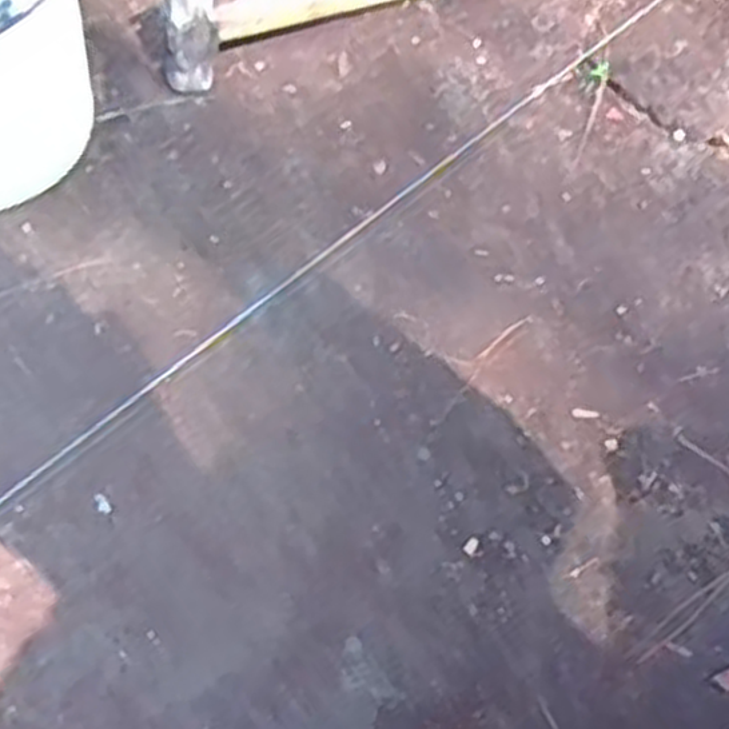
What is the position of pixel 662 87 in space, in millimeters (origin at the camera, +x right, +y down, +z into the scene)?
(252, -233, 886)

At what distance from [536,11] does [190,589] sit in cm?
60.0

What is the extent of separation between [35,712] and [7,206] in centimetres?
40.5

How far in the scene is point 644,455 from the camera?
0.707 meters

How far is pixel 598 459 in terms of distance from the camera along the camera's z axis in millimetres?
705

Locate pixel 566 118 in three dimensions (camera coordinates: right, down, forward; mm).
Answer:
(170, -206, 884)

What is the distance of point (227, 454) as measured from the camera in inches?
27.97

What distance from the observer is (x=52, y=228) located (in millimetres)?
823

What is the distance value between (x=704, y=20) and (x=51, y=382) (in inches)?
24.86

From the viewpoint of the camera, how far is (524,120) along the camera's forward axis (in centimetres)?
88.7

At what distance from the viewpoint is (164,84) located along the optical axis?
925 mm

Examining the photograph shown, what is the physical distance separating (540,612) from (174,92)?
54.2cm

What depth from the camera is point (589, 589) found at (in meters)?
0.648

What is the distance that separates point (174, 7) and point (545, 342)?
1.292 ft

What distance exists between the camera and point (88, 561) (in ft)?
2.190

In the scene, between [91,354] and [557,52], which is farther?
[557,52]

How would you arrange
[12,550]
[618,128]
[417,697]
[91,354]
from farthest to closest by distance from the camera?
[618,128] > [91,354] > [12,550] > [417,697]

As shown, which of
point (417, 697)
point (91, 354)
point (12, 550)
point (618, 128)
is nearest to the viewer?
point (417, 697)

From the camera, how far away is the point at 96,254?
31.84 inches

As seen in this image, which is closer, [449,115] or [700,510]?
[700,510]

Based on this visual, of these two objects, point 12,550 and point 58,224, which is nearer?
point 12,550

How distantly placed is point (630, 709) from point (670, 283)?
0.328 m

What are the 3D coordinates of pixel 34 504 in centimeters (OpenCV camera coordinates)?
(-21.8, 9.3, 69.1)
